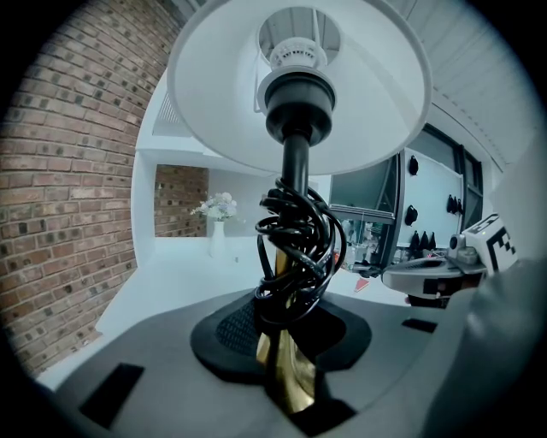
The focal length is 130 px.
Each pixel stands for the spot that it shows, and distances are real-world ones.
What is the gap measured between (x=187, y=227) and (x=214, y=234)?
544 mm

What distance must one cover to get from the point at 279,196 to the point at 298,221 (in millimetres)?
19

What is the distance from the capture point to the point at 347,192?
4.649ft

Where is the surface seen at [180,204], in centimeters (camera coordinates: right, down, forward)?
(-73.4, -11.9, 87.2)

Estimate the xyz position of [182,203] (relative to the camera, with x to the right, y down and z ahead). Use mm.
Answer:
(-728, -134, 886)

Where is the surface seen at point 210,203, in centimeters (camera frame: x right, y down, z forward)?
(-32.9, -8.7, 61.7)

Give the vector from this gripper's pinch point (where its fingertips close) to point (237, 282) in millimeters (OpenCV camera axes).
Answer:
(-157, 193, 358)

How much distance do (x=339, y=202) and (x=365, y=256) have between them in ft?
2.717

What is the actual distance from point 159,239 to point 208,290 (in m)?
0.491

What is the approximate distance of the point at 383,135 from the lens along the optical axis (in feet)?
0.306

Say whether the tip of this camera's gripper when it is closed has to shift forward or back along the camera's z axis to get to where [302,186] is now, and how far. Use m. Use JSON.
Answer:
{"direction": "back", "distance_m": 0.034}

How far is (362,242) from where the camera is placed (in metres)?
1.464

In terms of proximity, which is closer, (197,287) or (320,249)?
(320,249)

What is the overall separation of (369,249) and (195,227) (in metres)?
2.075

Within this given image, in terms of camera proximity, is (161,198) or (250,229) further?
(250,229)

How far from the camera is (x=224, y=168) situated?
2.254ft

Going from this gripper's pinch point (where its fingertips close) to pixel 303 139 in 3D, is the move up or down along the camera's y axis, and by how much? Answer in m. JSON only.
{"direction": "up", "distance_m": 0.106}

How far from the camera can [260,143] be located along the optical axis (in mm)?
115

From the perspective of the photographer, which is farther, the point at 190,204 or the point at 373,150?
the point at 190,204

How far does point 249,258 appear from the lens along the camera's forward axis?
0.693 metres

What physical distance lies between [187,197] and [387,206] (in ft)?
6.898

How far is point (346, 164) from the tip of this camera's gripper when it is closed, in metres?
0.133

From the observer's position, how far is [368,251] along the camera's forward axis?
1.493 m

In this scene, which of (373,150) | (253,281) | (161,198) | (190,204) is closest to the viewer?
(373,150)

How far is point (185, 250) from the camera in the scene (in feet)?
2.112

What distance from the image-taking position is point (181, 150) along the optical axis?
0.407 metres

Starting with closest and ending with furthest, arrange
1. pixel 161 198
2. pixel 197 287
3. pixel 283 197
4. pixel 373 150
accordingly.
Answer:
pixel 283 197 → pixel 373 150 → pixel 197 287 → pixel 161 198
